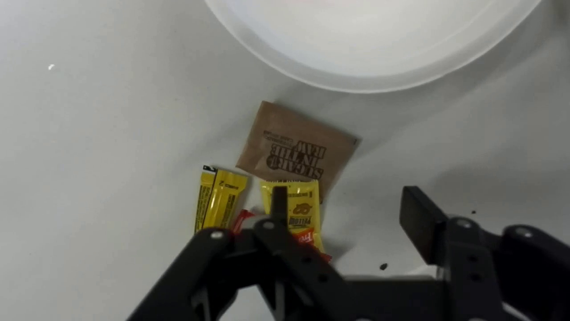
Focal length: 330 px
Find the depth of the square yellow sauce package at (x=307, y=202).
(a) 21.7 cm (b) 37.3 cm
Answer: a
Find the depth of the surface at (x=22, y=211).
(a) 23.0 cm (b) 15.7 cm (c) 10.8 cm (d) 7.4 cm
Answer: a
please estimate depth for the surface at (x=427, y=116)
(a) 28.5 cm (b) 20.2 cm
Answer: b
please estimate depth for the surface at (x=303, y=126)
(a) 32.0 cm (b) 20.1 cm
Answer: b
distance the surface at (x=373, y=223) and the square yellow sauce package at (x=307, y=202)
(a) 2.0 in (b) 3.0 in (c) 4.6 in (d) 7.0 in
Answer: a
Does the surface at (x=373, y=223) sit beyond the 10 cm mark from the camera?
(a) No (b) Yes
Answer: b
